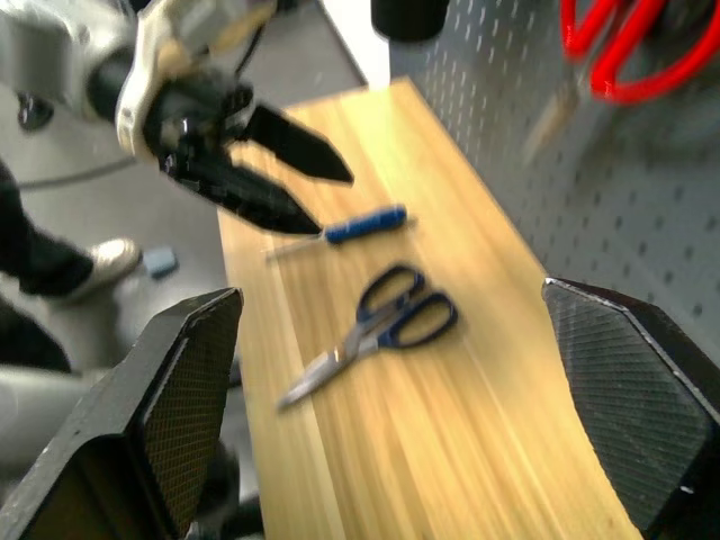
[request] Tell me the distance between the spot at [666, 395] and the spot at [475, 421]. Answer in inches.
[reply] 11.3
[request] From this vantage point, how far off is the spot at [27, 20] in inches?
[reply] 9.2
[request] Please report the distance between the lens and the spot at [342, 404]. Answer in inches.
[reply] 13.9
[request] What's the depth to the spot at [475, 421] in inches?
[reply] 13.0
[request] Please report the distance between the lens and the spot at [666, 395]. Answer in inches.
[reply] 2.5
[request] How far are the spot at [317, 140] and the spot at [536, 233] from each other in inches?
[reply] 8.8
